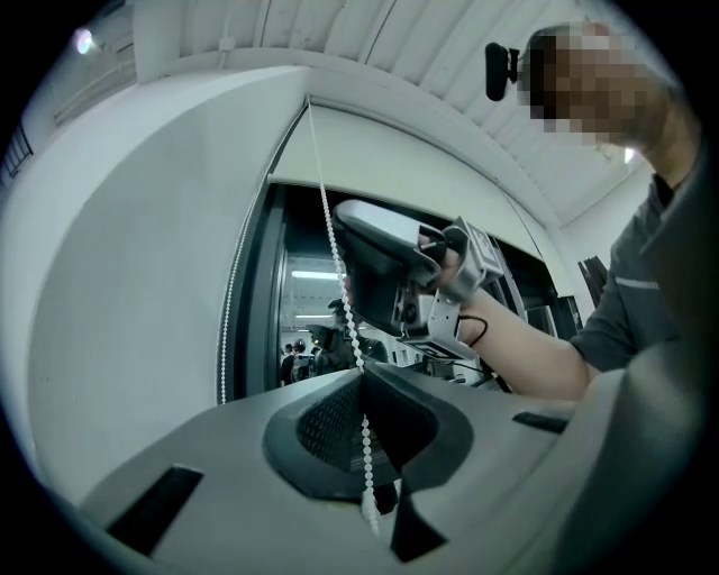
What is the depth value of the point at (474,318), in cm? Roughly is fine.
about 17 centimetres
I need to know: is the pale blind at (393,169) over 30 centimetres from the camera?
yes
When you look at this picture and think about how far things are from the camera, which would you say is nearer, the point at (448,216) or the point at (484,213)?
the point at (448,216)
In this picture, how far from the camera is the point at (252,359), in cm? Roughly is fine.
about 24 centimetres
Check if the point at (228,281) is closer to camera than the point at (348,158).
yes
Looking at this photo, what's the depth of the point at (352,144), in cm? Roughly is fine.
about 54 centimetres
